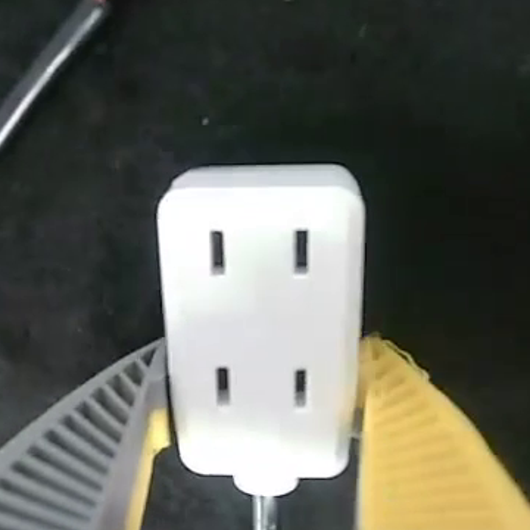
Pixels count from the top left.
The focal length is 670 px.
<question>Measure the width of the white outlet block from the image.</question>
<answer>3.1 cm</answer>
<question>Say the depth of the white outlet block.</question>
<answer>10.4 cm</answer>
